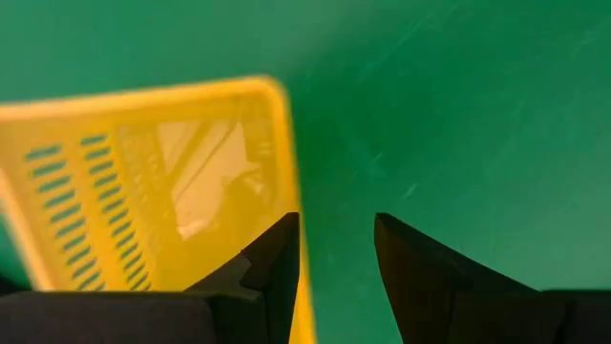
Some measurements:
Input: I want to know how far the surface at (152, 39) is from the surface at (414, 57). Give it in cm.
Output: Estimated: 13.0 cm.
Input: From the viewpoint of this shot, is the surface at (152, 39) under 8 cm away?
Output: Nope.
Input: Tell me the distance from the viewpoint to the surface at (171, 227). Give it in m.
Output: About 0.177 m.
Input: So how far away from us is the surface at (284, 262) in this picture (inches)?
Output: The surface at (284, 262) sits about 3.0 in away.
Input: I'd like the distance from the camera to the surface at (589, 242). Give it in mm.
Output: Around 175 mm.
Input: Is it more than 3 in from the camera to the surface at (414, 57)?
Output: Yep.
